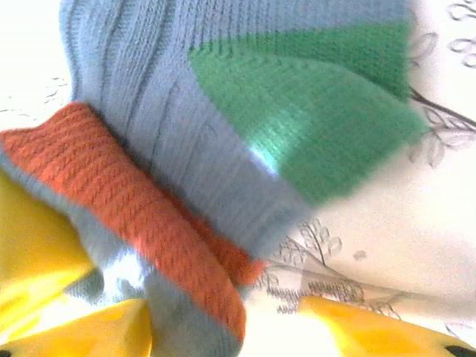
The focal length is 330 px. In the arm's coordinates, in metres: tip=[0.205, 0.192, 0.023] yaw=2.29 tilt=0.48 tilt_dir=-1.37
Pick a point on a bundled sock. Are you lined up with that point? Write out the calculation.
Bundled sock: at (256, 100)
Going straight down, the gripper lands at: (225, 313)
Gap right in the image ~ 0.011 m
Gap up in the image ~ 0.058 m
Image right, in the arm's axes = (cos(yaw), sin(yaw)) = (cos(2.29), sin(2.29)) = (-0.659, 0.752)
Image up, in the arm's axes = (-sin(yaw), cos(yaw)) = (-0.752, -0.659)
Move = gap right * image right + gap up * image up = 0.011 * (-0.659, 0.752) + 0.058 * (-0.752, -0.659) = (-0.051, -0.030) m
Goal = tip + move = (0.205, 0.192) + (-0.051, -0.030) = (0.154, 0.162) m
Distance to move = sqrt((-0.051)**2 + (-0.030)**2) = 0.059 m
Lined up (within 0.02 m)? 0.059 >= 0.02, so no
